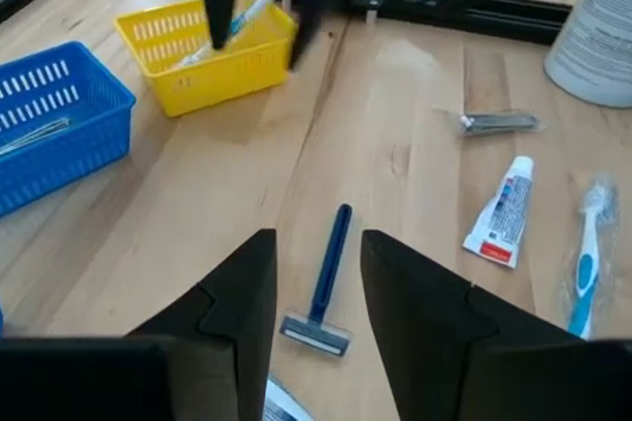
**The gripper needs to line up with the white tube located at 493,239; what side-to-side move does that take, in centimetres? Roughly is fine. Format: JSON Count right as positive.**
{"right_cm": 14}

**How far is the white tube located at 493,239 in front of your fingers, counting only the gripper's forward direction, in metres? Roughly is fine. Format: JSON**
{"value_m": 0.19}

